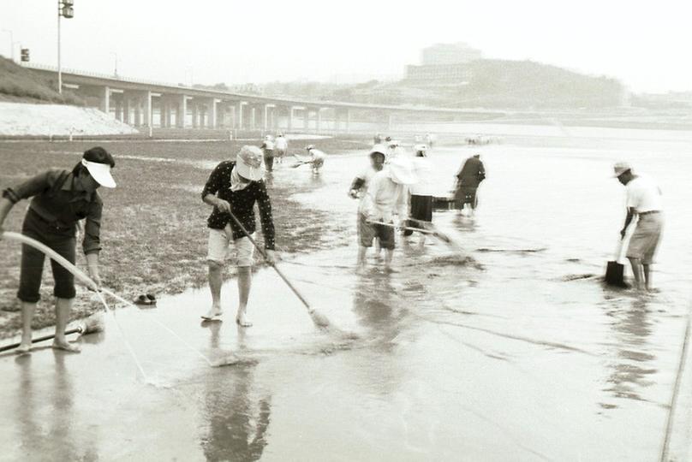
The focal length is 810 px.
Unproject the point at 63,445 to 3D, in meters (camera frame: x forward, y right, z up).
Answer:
(5.21, -1.82, -1.38)

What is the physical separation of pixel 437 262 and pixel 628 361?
5.73m

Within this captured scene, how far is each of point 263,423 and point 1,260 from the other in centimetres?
733

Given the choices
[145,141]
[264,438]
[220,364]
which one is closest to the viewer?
[264,438]

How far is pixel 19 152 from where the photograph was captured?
33719mm

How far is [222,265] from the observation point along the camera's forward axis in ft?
27.6

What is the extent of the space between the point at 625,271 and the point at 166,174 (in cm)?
1913

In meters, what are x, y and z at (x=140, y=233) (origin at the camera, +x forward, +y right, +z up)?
(14.48, -3.70, -0.04)

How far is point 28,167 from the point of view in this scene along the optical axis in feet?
89.1

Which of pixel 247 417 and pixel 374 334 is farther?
pixel 374 334

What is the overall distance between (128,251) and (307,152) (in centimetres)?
4106

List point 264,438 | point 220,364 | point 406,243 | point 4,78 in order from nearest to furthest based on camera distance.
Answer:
point 264,438 < point 220,364 < point 406,243 < point 4,78

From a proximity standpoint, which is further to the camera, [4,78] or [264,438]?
[4,78]

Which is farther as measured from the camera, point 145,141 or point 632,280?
point 145,141

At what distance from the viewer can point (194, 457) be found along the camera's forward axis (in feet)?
16.9

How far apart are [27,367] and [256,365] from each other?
6.26ft

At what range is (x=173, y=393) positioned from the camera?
6.33 metres

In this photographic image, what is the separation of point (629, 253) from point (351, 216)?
9445mm

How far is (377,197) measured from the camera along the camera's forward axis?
452 inches

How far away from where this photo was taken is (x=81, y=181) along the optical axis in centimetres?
660

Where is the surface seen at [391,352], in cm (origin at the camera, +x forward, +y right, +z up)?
(782, 44, -118)

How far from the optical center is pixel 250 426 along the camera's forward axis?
5.71 meters

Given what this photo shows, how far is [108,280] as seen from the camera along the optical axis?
33.8 ft
